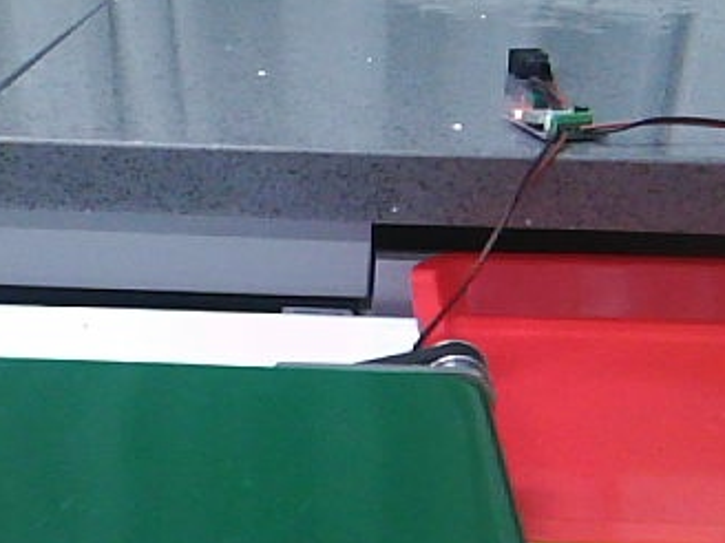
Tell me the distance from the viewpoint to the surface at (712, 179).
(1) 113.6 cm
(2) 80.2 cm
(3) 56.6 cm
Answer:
3
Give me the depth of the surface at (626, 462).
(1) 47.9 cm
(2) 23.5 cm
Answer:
1
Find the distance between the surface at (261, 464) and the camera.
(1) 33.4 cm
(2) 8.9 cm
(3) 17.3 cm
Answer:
1
